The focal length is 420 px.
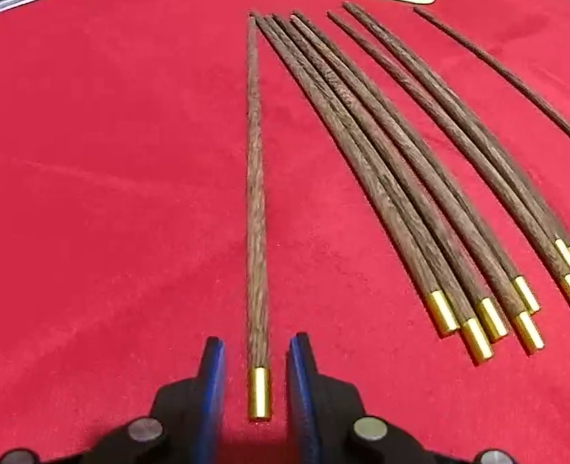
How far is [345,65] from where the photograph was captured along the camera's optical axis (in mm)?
231

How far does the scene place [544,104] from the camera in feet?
0.75

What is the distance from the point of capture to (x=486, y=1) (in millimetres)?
335

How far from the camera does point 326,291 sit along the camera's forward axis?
144 millimetres

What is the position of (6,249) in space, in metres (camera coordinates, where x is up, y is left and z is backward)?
(-0.006, 0.118, -0.148)

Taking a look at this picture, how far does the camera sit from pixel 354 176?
0.18 metres

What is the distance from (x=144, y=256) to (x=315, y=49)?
17.2cm

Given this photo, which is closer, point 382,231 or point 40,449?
point 40,449

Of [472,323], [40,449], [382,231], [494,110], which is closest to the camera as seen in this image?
[40,449]

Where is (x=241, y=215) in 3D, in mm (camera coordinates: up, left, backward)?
(6, 17, -162)

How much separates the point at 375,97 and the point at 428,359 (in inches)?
5.53

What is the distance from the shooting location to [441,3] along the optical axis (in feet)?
1.03

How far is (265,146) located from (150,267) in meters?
0.08

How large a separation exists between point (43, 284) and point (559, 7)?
1.895ft

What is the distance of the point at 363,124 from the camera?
19.6 cm

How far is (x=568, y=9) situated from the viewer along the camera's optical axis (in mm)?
380

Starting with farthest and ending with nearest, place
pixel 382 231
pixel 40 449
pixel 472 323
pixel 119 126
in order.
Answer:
pixel 119 126 → pixel 382 231 → pixel 472 323 → pixel 40 449

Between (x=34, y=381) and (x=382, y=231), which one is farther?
(x=382, y=231)

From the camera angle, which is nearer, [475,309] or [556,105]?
[475,309]

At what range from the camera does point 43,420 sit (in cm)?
11.0

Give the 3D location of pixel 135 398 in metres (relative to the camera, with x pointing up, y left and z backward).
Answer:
(-0.053, 0.047, -0.118)

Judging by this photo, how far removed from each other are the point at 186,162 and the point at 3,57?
0.21 metres

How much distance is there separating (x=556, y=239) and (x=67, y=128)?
0.24 meters
